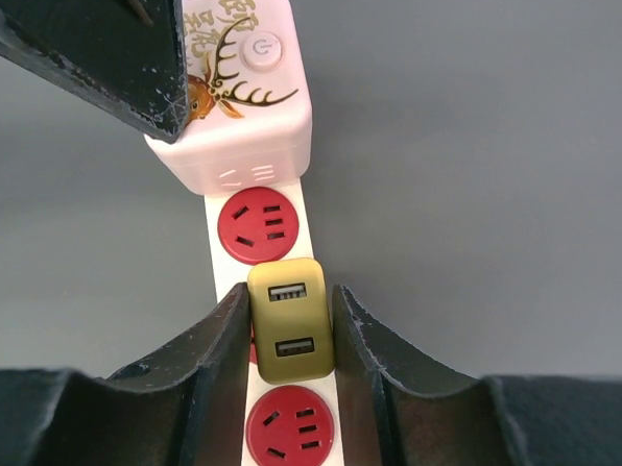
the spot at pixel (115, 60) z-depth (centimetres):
9
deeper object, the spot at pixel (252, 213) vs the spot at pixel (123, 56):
spot at pixel (252, 213)
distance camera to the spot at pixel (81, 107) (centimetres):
22
